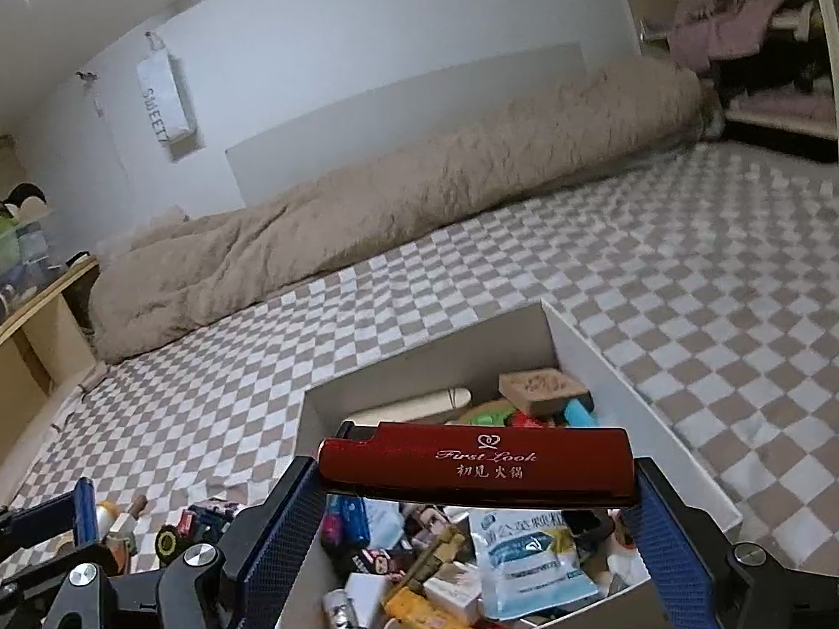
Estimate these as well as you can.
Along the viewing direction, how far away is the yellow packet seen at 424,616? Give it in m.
It's 0.243 metres away.
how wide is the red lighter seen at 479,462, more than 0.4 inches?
Yep.
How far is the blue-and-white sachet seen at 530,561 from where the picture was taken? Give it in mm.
I'd say 248 millimetres.
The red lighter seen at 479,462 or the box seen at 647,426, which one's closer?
It looks like the red lighter is nearer.
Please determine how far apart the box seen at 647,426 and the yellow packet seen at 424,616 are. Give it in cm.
I'd say 19.0 centimetres.
